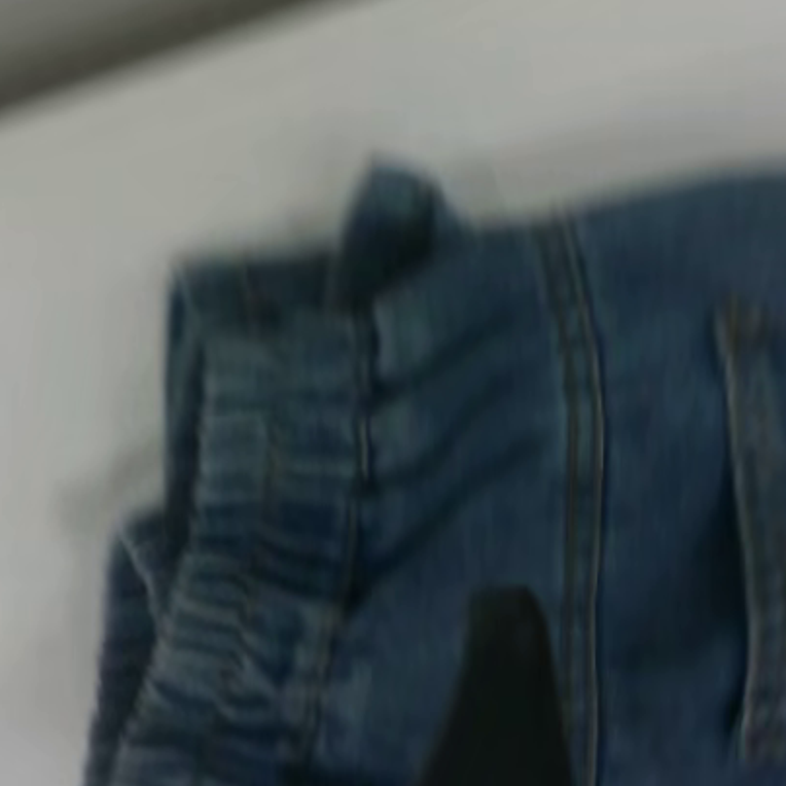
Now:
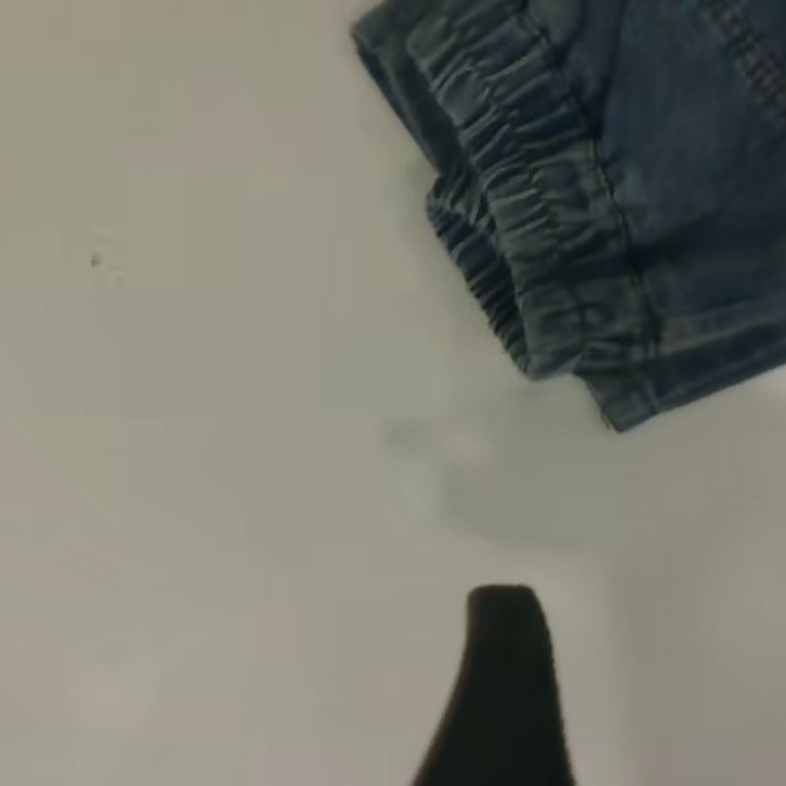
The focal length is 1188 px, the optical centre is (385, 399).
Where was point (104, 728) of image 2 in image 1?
out of view
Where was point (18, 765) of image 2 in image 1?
out of view
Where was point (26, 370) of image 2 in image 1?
out of view
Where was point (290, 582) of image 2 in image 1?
out of view
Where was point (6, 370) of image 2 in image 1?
out of view
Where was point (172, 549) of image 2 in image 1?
out of view
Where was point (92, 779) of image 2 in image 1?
out of view
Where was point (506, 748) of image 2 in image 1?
on the gripper
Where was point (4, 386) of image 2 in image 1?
out of view
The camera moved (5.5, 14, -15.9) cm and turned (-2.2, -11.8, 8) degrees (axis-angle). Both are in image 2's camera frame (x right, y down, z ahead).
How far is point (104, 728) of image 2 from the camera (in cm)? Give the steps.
Same point in image 1: out of view, so can't triangulate
Depth ≈ 40.9 cm
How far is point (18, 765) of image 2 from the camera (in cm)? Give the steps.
Same point in image 1: out of view, so can't triangulate
Depth ≈ 41.7 cm
